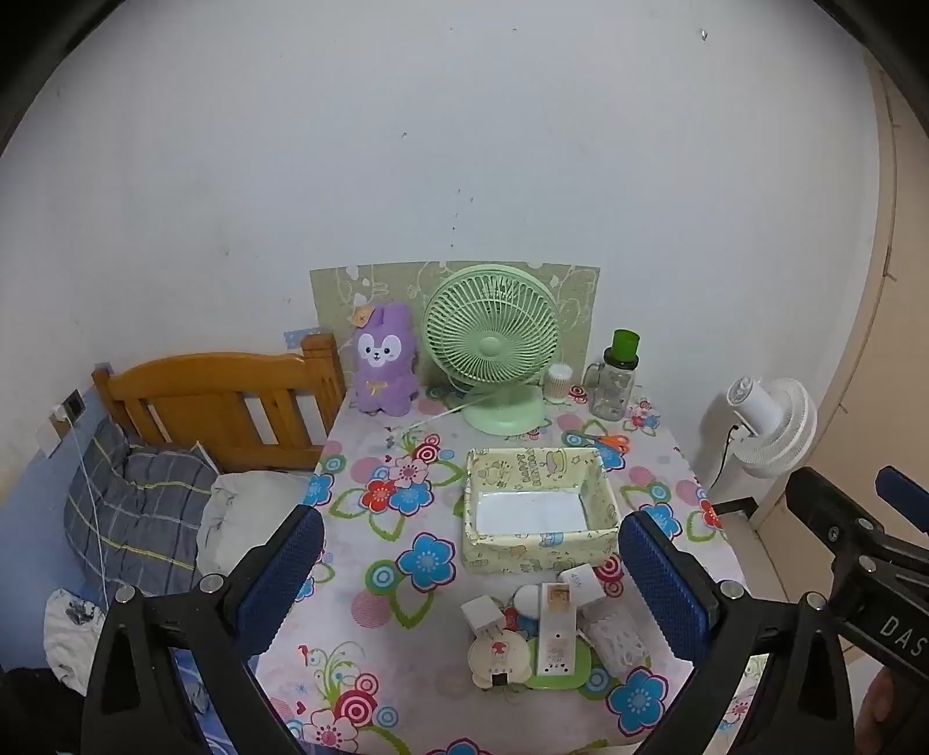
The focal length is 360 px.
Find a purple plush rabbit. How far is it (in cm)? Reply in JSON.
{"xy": [386, 363], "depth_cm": 66.9}
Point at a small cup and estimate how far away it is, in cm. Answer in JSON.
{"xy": [559, 384], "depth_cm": 72.9}
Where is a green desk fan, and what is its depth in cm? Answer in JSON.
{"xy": [494, 349], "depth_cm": 51.9}
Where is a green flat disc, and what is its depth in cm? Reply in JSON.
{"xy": [561, 680], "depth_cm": 31.7}
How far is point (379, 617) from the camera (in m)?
0.393
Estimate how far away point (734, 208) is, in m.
0.544
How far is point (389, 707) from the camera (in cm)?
29.4
